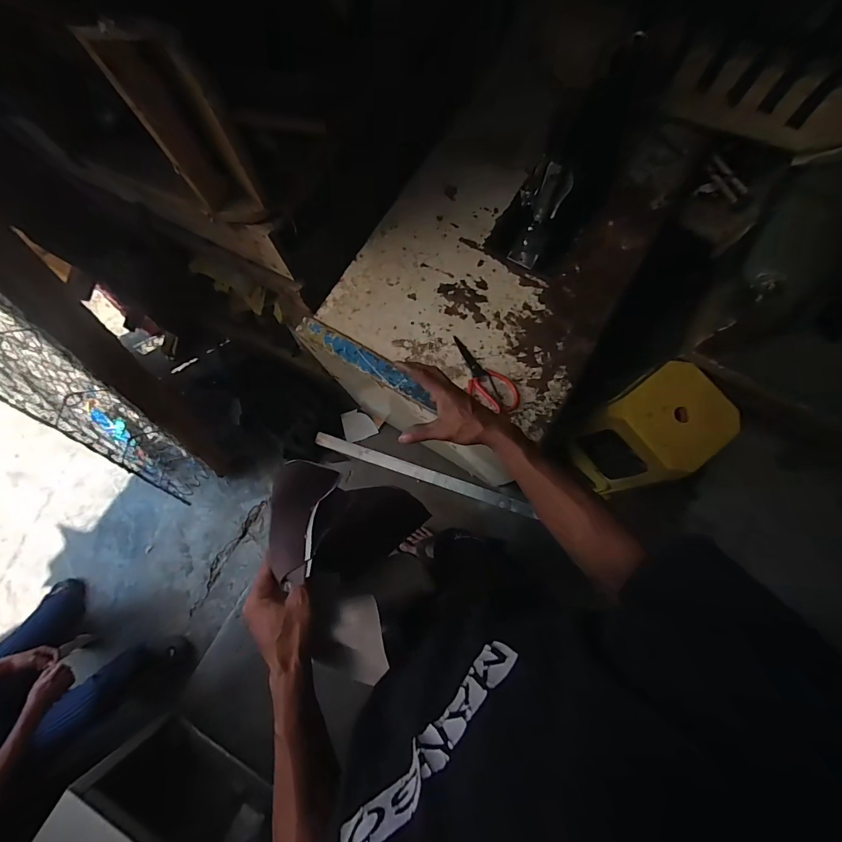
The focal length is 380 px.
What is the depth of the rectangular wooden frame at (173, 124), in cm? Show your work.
Endpoints: (111, 20), (262, 222)
Actual size ~ 39.5 cm
Apparent size = sqrt((262 - 111)**2 + (222 - 20)**2) = 252 px
Distance = focal length * actual size / apparent size = 380 * 39.5 / 252 = 59.6 cm
